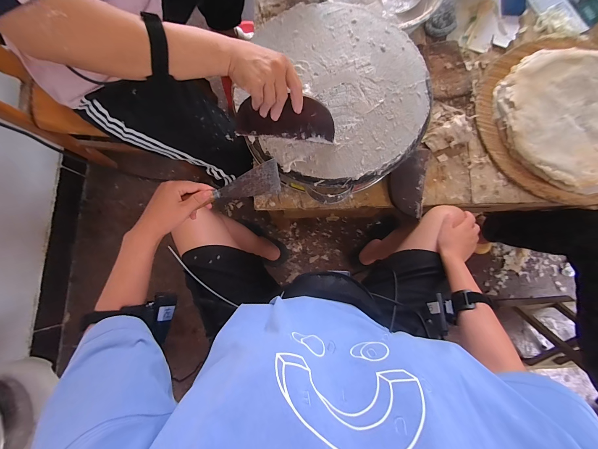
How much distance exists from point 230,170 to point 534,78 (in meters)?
0.796

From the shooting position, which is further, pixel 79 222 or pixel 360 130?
pixel 79 222

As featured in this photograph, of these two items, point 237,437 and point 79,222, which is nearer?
point 237,437

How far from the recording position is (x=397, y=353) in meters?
0.261

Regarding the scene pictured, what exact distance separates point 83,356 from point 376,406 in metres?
0.308

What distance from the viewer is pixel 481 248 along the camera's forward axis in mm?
1155

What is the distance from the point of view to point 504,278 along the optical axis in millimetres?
1144

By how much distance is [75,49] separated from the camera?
32.5cm

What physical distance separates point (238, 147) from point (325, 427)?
569 mm

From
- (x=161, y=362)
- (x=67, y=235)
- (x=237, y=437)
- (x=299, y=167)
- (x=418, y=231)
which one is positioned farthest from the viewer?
(x=67, y=235)

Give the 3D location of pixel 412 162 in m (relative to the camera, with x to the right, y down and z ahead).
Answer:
(0.273, -0.149, 0.649)

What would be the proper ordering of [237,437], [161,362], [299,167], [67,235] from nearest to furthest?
[237,437]
[161,362]
[299,167]
[67,235]

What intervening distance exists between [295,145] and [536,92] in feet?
2.152

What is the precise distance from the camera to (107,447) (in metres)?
0.199

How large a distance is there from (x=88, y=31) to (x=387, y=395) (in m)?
0.502

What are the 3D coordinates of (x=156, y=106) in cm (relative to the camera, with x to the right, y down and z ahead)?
(-31.8, -26.2, 59.7)

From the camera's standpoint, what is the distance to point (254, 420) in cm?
19.7

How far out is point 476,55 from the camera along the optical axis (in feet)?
2.393

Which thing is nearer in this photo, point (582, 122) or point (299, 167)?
point (299, 167)

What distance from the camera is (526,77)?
67.4 cm

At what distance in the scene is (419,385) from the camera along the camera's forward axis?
0.229 m

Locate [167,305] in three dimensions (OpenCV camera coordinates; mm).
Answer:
(-197, 121, 402)

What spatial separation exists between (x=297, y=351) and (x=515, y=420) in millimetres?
184
